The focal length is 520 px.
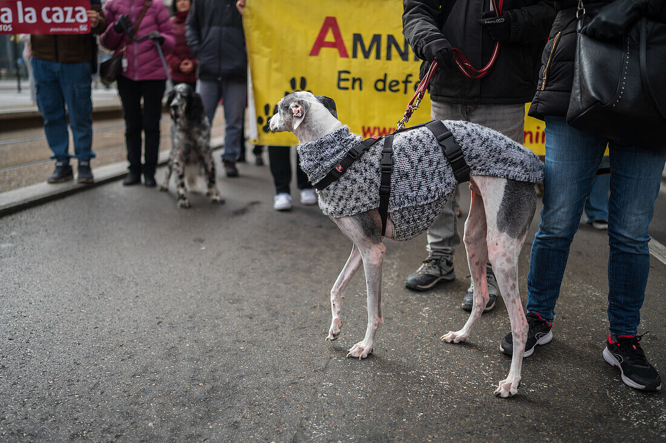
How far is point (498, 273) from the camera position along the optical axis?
242 cm

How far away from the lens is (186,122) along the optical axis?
5.99m

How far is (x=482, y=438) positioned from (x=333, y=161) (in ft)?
4.44

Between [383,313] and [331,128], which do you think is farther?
[383,313]

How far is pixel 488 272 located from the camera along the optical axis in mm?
3484

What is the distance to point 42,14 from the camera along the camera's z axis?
5562 millimetres

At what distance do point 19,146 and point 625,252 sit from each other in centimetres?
984

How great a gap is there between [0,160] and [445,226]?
7308 millimetres

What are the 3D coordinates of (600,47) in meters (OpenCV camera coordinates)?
(1.11, -0.72, 2.14)

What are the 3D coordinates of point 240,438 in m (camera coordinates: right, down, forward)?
(-0.37, 0.87, 2.07)

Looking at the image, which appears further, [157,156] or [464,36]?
[157,156]

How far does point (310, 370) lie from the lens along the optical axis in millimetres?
2596

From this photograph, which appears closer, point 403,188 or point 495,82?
point 403,188

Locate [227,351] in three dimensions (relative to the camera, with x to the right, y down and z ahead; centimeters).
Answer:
(-57, 70, 278)

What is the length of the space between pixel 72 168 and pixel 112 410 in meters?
5.63

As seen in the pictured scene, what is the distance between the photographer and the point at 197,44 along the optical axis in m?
6.77

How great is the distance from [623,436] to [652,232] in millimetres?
3574

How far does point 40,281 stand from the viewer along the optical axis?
144 inches

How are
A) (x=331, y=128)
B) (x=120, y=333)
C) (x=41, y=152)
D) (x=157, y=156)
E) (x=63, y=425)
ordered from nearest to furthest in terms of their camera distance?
(x=63, y=425) → (x=331, y=128) → (x=120, y=333) → (x=157, y=156) → (x=41, y=152)

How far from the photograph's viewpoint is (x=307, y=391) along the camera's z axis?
2.41 meters

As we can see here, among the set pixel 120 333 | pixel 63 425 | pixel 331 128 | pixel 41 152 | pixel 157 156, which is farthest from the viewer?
pixel 41 152

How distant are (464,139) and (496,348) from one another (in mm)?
1221

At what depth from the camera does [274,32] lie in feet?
17.4
